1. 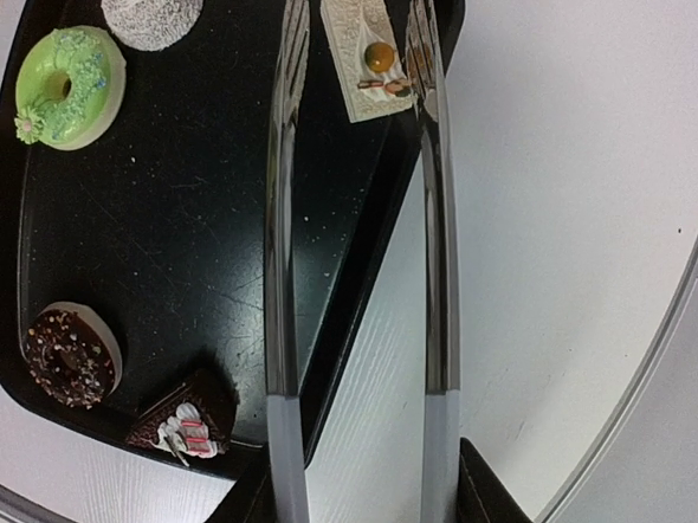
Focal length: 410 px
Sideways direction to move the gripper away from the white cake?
right
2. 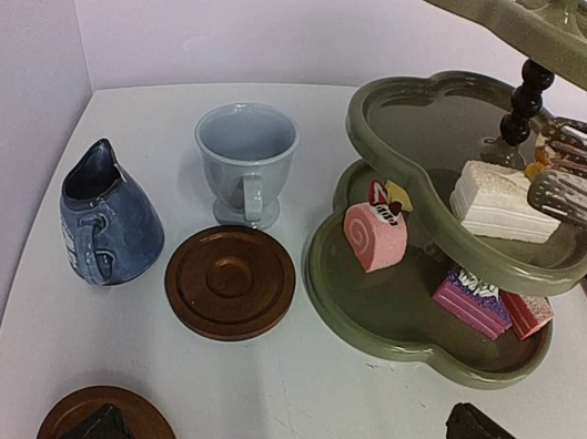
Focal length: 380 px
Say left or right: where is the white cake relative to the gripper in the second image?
right
